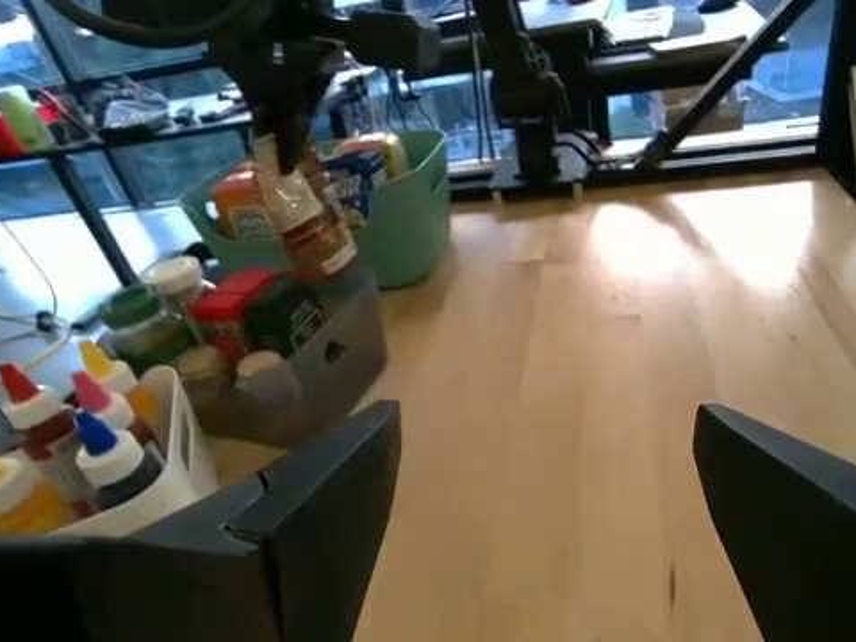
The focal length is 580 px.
**Question:** Is the yellow-tipped bottle at (113, 373) past the 280 millimeters mark from the gripper's fingertips when measured in a straight line?
A. No B. Yes
**Answer:** B

**Question:** which direction should the gripper slide sideways so it gets closer to the small bottle at (13, 500)?
A. right B. left
**Answer:** B

**Question:** i'm wondering: would 250 millimeters forward leave the fingertips short of the small bottle at (13, 500)?
A. Yes B. No
**Answer:** B

**Question:** Considering only up and down in the image, which one takes the gripper away from the small bottle at (13, 500)?
A. up B. down
**Answer:** A

